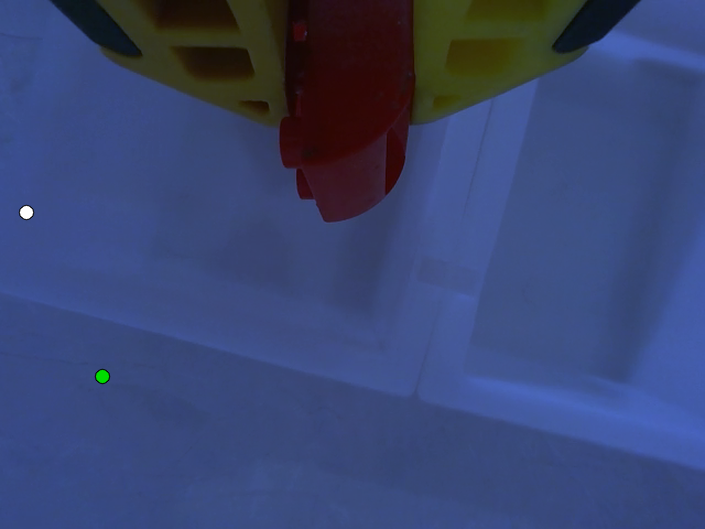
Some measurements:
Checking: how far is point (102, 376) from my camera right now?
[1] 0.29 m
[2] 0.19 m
2
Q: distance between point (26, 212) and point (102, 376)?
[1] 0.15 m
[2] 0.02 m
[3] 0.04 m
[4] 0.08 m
4
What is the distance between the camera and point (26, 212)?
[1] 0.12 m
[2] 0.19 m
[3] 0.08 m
2
